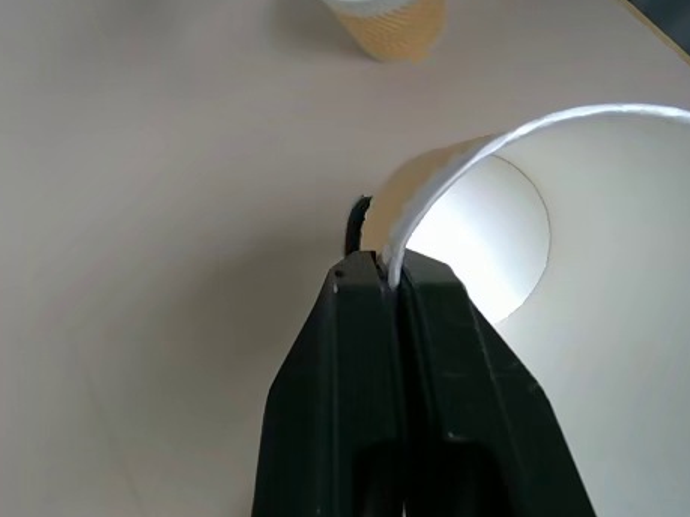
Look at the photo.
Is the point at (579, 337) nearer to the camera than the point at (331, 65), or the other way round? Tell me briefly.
The point at (579, 337) is in front.

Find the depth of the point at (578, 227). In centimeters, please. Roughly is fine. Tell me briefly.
15 cm or so.

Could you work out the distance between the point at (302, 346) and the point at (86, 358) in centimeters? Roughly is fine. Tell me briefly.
It comes to 35 cm.

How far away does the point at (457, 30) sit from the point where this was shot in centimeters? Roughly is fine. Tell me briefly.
The camera is 34 cm from the point at (457, 30).

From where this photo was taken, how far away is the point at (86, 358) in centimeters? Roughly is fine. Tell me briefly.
Roughly 38 cm from the viewpoint.

